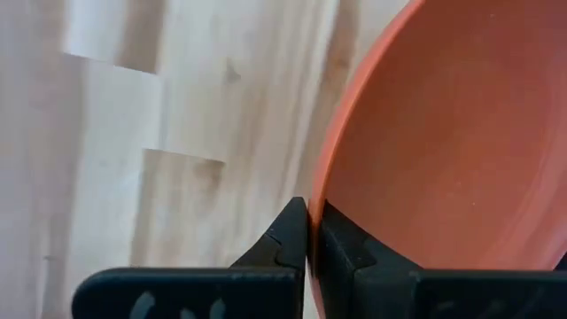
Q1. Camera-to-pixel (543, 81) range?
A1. 13.7 cm

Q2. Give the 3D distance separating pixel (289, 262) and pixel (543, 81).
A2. 15.8 cm

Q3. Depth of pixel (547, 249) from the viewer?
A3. 17.0 cm

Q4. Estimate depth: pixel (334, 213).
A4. 9.0 cm

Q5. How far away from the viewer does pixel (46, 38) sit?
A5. 13.8 cm

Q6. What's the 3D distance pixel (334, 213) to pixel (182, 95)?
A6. 11.0 cm

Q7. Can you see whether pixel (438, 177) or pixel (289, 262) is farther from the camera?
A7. pixel (438, 177)

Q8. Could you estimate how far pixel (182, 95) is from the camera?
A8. 15.5 cm

